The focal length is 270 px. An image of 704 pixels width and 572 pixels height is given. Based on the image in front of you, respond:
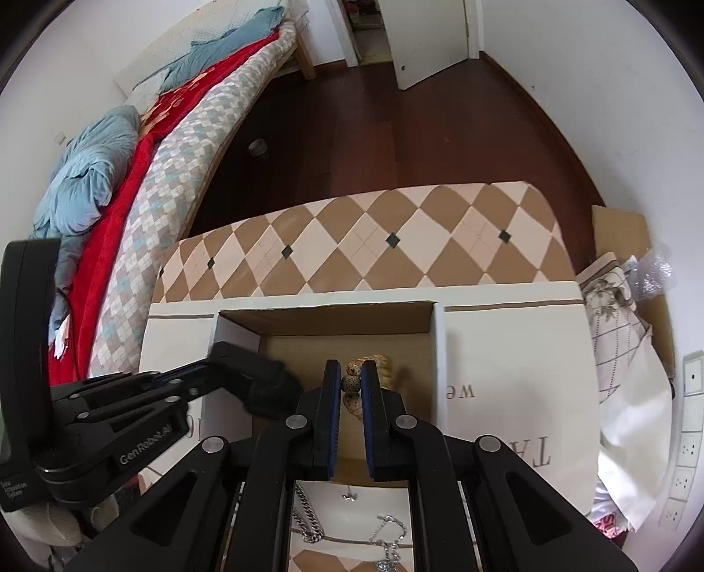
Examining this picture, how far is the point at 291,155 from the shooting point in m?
1.082

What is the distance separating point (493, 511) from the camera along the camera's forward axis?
0.041 metres

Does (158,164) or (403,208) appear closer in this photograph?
(403,208)

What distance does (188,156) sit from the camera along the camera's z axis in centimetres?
50.6

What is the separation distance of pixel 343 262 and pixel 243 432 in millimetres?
198

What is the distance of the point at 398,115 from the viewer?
40.53 inches

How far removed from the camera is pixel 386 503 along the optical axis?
18.6 cm

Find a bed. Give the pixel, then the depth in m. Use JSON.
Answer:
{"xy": [176, 167], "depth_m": 0.486}

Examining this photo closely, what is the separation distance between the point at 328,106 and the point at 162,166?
1.067 metres

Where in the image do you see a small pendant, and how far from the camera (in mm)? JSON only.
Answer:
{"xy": [350, 496], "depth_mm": 195}

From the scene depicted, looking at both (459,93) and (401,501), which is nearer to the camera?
(401,501)

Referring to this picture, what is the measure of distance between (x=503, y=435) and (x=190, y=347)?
35.2 cm

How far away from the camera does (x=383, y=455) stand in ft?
0.221

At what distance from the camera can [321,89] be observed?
51.78 inches

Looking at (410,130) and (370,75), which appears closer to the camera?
(410,130)

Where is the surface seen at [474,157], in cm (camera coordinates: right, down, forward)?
(46.5, -53.2, 84.3)

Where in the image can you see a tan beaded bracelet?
[352, 381]

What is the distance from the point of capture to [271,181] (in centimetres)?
104.5

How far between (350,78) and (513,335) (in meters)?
1.803

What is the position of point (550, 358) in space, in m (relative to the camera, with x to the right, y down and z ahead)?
(0.182, 0.054, 0.194)
